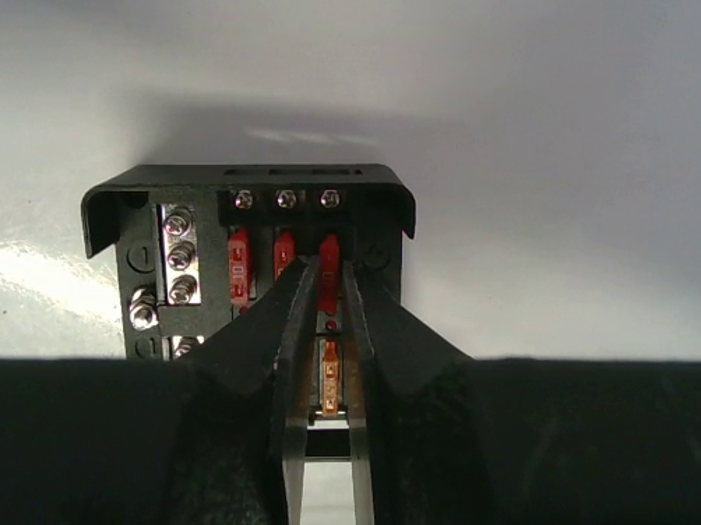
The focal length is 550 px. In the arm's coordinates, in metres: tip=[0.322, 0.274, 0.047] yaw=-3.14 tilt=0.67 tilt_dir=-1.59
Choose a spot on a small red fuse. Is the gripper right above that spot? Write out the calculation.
Small red fuse: at (240, 256)
Going straight down, the gripper lands at: (318, 269)
Offset right in the picture ≈ -0.021 m
Offset up in the picture ≈ 0.005 m
Picture right, in the arm's axes = (cos(yaw), sin(yaw)) = (cos(-3.14), sin(-3.14)) = (-1.000, -0.002)
Picture up, in the arm's axes = (-sin(yaw), cos(yaw)) = (0.002, -1.000)
Move = offset right × picture right + offset up × picture up = -0.021 × (-1.000, -0.002) + 0.005 × (0.002, -1.000) = (0.021, -0.005) m
Goal = tip + move = (0.322, 0.274) + (0.021, -0.005) = (0.343, 0.269) m
Length of the move = √(0.021² + (-0.005)²) = 0.022 m
Lined up (within 0.02 m)? 0.022 ≥ 0.02, so no
